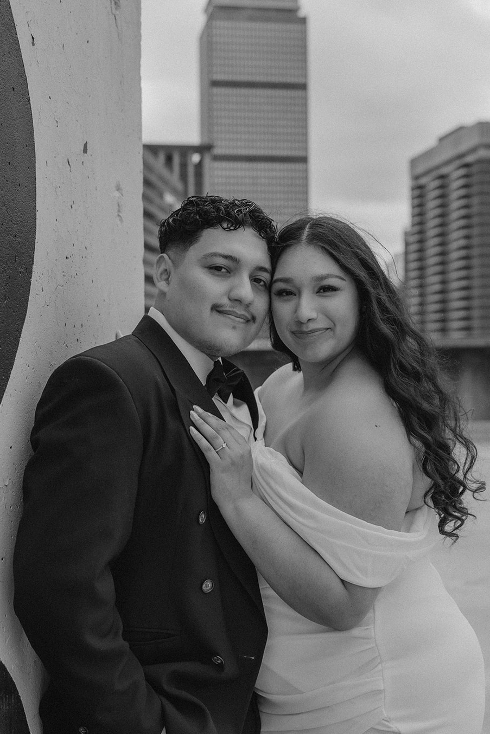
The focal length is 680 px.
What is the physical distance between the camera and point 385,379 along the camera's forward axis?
1792 mm

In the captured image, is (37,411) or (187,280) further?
(187,280)

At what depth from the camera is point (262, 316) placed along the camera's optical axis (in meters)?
1.79

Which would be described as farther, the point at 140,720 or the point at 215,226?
the point at 215,226

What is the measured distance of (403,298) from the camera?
190 cm

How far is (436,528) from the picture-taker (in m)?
1.88

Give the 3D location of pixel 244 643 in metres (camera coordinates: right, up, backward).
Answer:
(0.00, -0.64, -1.57)

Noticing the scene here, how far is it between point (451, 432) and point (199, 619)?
852 millimetres

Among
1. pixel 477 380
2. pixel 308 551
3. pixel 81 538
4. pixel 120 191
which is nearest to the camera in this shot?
pixel 81 538

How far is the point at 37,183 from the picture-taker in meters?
1.47

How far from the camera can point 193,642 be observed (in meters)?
1.46

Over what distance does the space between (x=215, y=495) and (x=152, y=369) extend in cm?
32

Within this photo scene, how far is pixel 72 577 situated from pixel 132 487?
0.21m

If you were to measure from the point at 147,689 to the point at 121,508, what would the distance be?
14.7 inches

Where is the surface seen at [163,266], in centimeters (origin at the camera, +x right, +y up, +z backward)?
(-21, 26, -179)

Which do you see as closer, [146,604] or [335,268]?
[146,604]

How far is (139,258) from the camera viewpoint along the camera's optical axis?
2572 mm

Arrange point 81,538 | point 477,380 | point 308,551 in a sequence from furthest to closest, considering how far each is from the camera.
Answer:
point 477,380, point 308,551, point 81,538

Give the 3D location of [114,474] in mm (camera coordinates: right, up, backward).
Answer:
(-254, -209, -1318)

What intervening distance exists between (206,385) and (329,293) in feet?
1.34

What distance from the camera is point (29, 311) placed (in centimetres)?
143

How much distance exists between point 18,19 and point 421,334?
1.25 metres

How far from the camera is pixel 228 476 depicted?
1.54 meters
